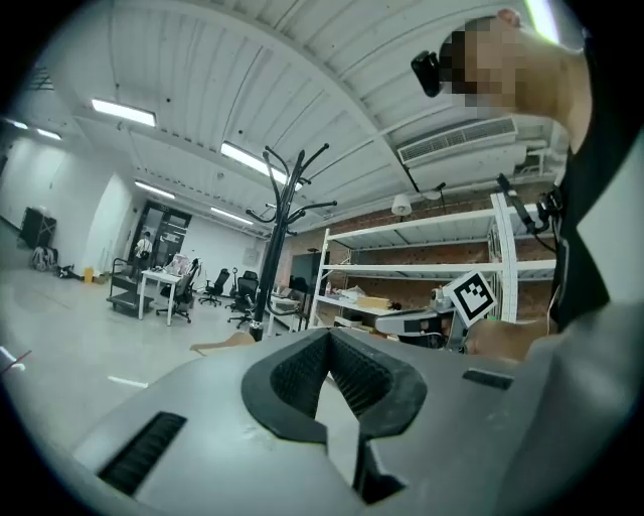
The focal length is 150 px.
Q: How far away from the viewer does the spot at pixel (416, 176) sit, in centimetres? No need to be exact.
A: approximately 154cm
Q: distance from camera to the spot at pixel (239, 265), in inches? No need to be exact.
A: approximately 204in
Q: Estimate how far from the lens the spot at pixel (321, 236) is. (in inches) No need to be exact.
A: approximately 137in
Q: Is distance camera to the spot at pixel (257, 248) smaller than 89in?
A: no
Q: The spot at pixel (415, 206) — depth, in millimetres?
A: approximately 1941mm
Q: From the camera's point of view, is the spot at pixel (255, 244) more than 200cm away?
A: yes
